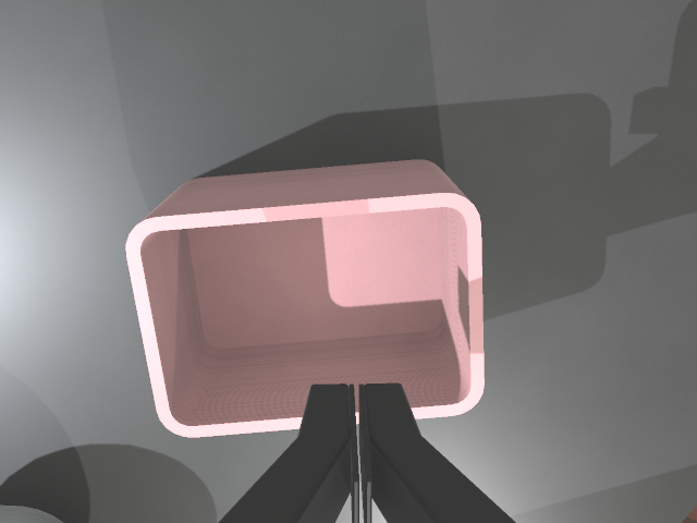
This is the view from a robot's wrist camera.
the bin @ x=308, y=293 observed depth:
22 centimetres
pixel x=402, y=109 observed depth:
21 centimetres
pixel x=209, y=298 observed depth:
22 centimetres
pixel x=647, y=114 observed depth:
21 centimetres
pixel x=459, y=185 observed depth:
22 centimetres
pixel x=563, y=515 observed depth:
26 centimetres
